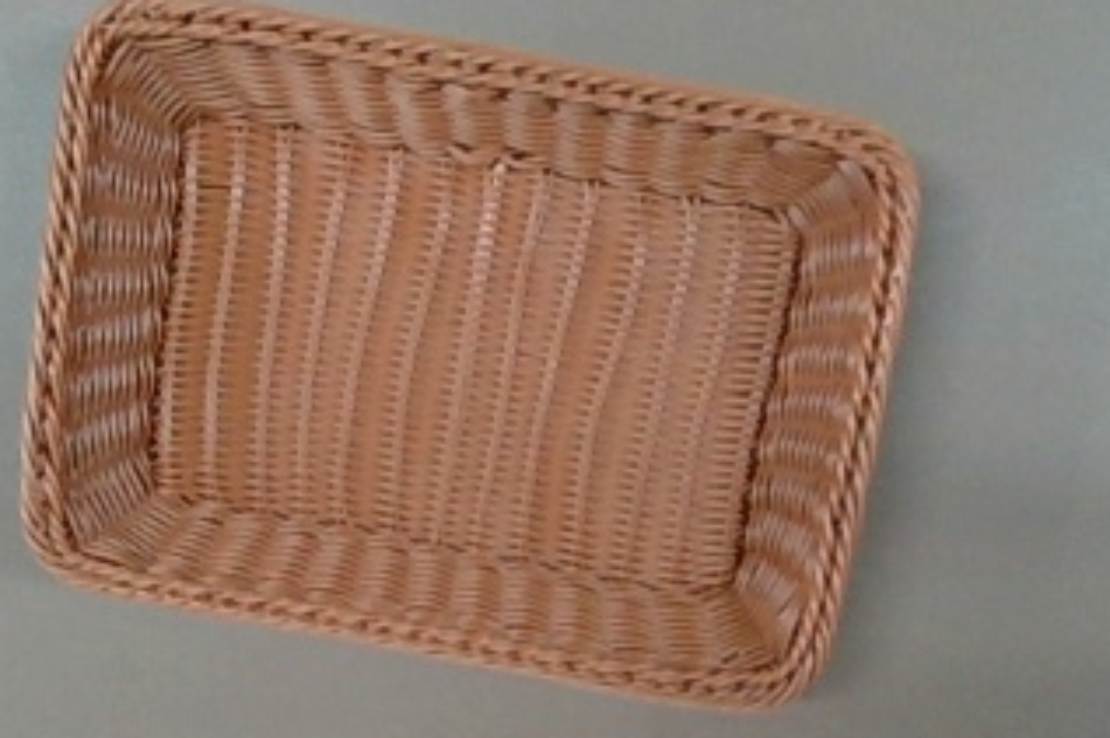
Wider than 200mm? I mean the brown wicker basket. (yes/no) Yes
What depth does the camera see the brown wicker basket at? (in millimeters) 605
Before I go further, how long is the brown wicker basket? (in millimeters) 342
